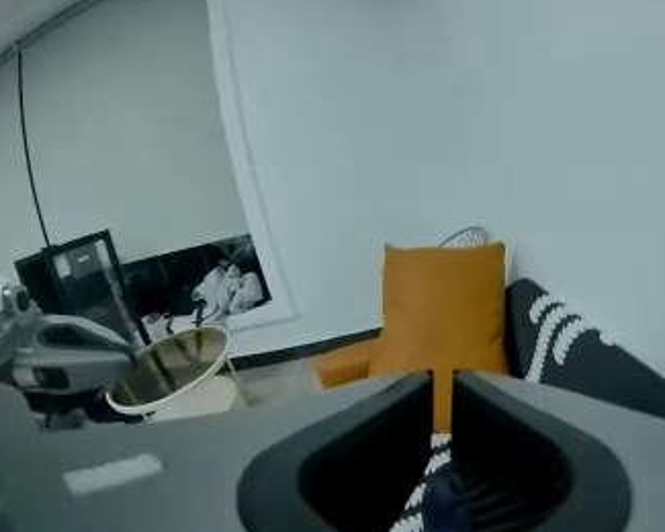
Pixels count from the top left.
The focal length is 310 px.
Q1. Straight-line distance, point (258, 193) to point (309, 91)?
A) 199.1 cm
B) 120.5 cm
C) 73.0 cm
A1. C) 73.0 cm

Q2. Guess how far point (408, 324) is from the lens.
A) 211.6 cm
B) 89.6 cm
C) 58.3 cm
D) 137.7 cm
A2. B) 89.6 cm

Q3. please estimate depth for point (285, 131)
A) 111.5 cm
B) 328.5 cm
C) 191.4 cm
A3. C) 191.4 cm

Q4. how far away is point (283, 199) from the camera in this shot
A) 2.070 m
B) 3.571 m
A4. A) 2.070 m

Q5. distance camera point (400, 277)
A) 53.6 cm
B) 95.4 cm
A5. B) 95.4 cm

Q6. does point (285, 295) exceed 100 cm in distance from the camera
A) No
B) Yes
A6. B) Yes

